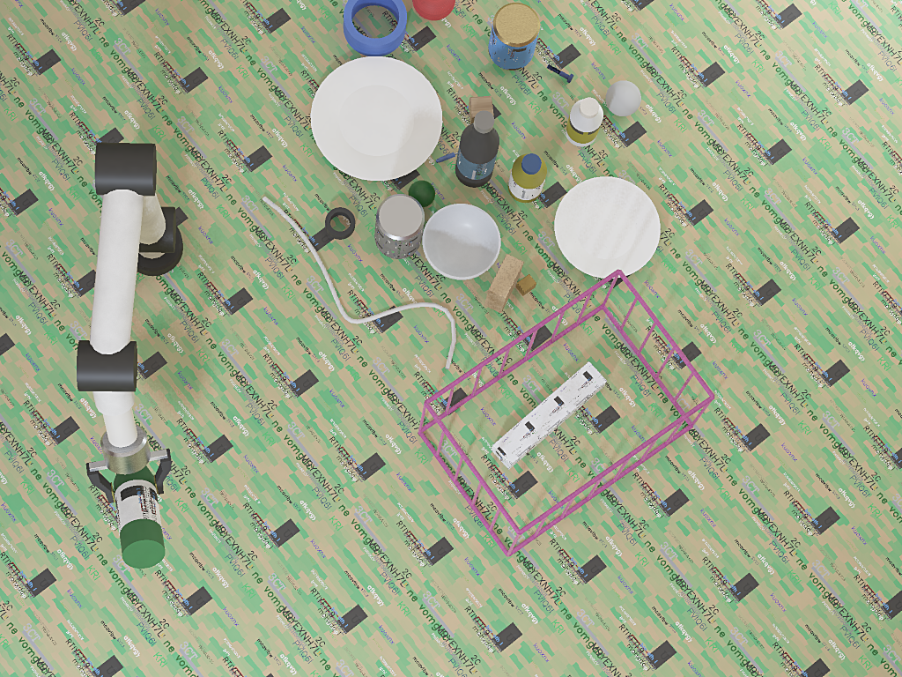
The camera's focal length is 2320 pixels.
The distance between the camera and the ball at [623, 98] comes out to 3.7 meters.
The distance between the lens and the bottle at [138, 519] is 3.3 meters.
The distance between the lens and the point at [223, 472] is 3.5 meters.
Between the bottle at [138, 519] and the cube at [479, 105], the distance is 0.9 meters.
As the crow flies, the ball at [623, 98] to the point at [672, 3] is 0.2 meters.
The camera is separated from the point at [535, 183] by 3.6 meters.
